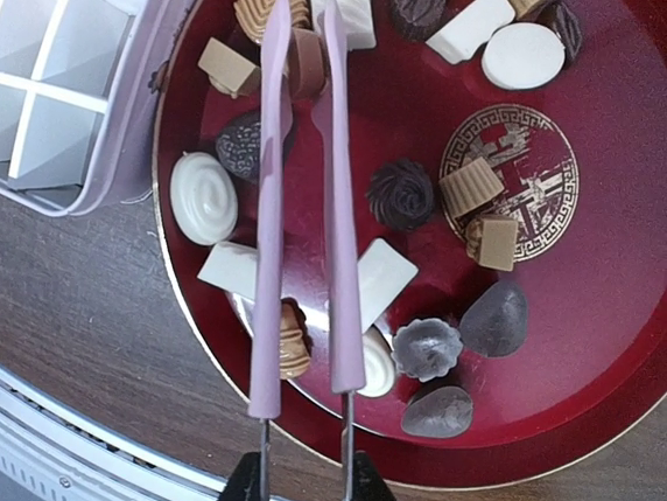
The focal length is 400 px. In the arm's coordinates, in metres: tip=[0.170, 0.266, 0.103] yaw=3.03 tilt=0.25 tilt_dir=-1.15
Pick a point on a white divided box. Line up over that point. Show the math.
White divided box: at (22, 65)
Spot straight below the gripper: (331, 335)
Error right in the image ≈ -0.146 m
Error up in the image ≈ 0.138 m
Image right, in the arm's axes = (cos(yaw), sin(yaw)) = (cos(3.03), sin(3.03)) = (-0.994, 0.111)
Image up, in the arm's axes = (-sin(yaw), cos(yaw)) = (-0.111, -0.994)
Move = error right · image right + error up · image up = -0.146 · (-0.994, 0.111) + 0.138 · (-0.111, -0.994) = (0.130, -0.153) m
Goal = tip + move = (0.170, 0.266) + (0.130, -0.153) = (0.300, 0.113) m
Distance to move = √(0.130² + (-0.153)²) = 0.201 m
Lined up before moving (within 0.02 m)? 0.201 ≥ 0.02, so no
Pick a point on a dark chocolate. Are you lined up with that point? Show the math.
Dark chocolate: at (556, 16)
Spot straight below the gripper: (331, 335)
Error right in the image ≈ 0.101 m
Error up in the image ≈ 0.146 m
Image right, in the arm's axes = (cos(yaw), sin(yaw)) = (cos(3.03), sin(3.03)) = (-0.994, 0.111)
Image up, in the arm's axes = (-sin(yaw), cos(yaw)) = (-0.111, -0.994)
Move = error right · image right + error up · image up = 0.101 · (-0.994, 0.111) + 0.146 · (-0.111, -0.994) = (-0.117, -0.134) m
Goal = tip + move = (0.170, 0.266) + (-0.117, -0.134) = (0.053, 0.132) m
Distance to move = √((-0.117)² + (-0.134)²) = 0.178 m
Lined up (within 0.02 m)? 0.178 ≥ 0.02, so no
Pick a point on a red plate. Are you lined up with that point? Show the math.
Red plate: at (577, 145)
Spot straight below the gripper: (331, 335)
Error right in the image ≈ 0.116 m
Error up in the image ≈ 0.091 m
Image right, in the arm's axes = (cos(yaw), sin(yaw)) = (cos(3.03), sin(3.03)) = (-0.994, 0.111)
Image up, in the arm's axes = (-sin(yaw), cos(yaw)) = (-0.111, -0.994)
Move = error right · image right + error up · image up = 0.116 · (-0.994, 0.111) + 0.091 · (-0.111, -0.994) = (-0.125, -0.078) m
Goal = tip + move = (0.170, 0.266) + (-0.125, -0.078) = (0.045, 0.188) m
Distance to move = √((-0.125)² + (-0.078)²) = 0.147 m
Lined up (within 0.02 m)? 0.147 ≥ 0.02, so no
